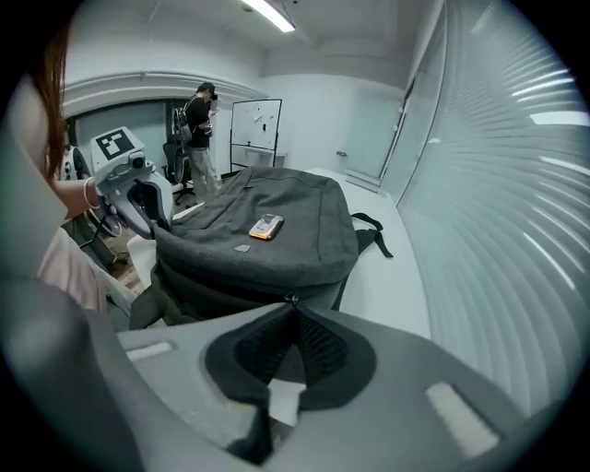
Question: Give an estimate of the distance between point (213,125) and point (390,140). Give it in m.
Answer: 3.50

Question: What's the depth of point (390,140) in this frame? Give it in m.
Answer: 1.93

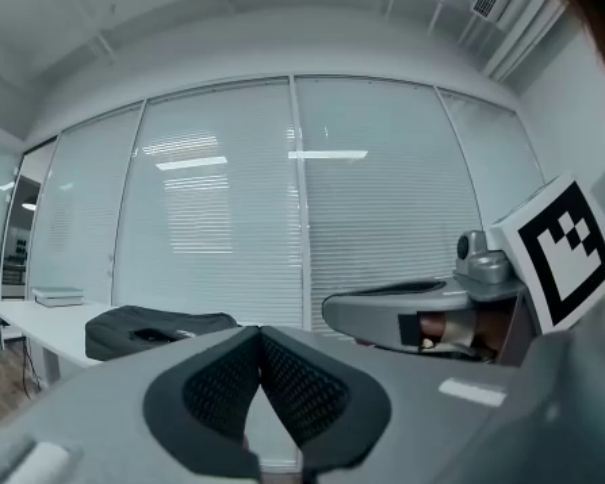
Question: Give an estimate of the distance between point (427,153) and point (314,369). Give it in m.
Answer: 1.50

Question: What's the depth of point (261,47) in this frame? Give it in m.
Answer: 1.22

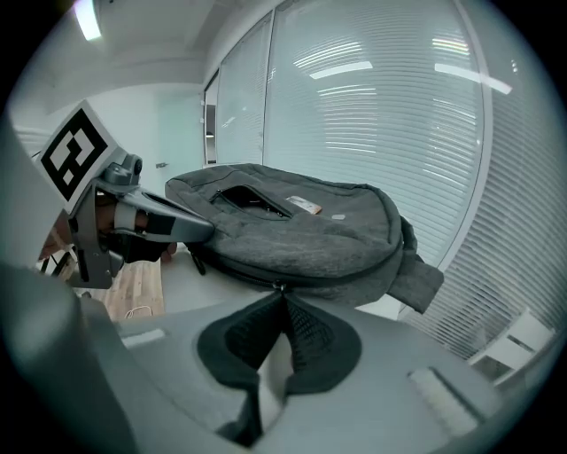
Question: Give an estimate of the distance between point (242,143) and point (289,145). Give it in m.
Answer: 0.60

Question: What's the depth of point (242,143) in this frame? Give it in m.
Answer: 1.06

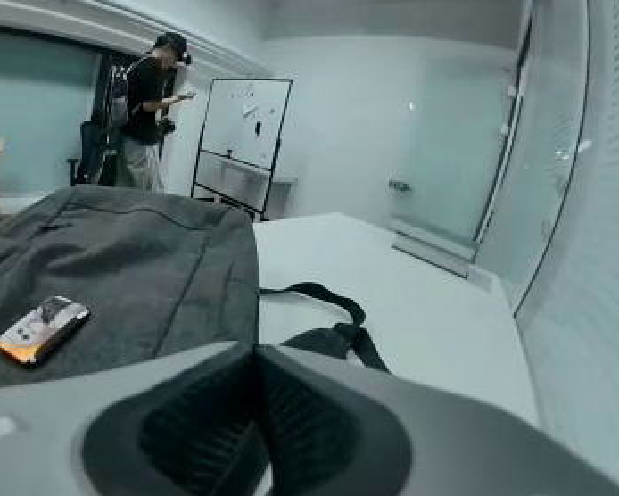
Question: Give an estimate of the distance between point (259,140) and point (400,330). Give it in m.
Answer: 2.58

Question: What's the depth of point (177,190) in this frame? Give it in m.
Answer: 3.23

